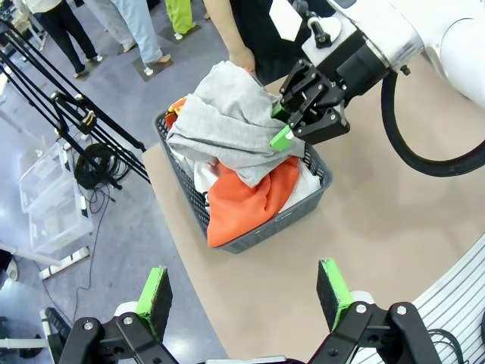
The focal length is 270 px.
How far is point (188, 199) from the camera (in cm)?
44.1
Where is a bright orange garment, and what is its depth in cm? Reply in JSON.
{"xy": [241, 208], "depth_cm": 38.7}
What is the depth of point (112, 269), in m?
1.47
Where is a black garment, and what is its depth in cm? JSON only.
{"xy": [59, 22], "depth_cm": 174.3}
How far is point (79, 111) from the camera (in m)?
1.26
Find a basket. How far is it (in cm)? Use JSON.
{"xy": [312, 159], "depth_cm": 43.8}
